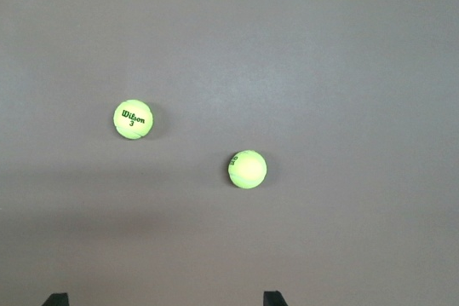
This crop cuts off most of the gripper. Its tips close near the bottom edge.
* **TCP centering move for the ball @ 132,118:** left: 3.2 inches; up: 4.4 inches
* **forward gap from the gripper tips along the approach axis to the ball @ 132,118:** 16.2 inches
